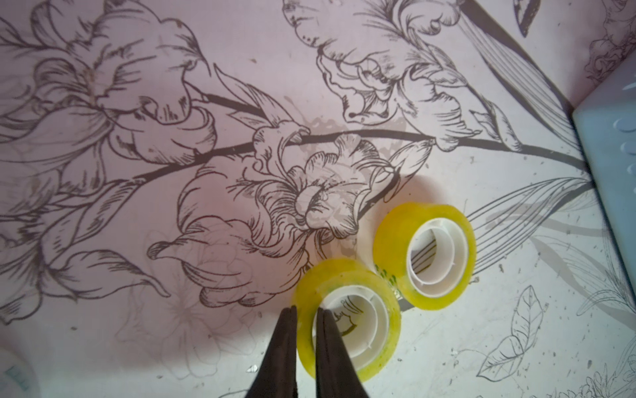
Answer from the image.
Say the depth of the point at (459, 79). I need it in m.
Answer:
Around 0.124 m.
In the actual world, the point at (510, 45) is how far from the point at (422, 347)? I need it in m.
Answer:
Around 0.174 m.
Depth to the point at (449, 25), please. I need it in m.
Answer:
Around 0.121 m.
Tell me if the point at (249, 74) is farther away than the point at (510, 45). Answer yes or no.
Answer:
No.
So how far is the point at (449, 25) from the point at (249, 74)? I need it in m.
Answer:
Around 0.112 m.
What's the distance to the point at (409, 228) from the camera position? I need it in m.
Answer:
Around 0.103 m.
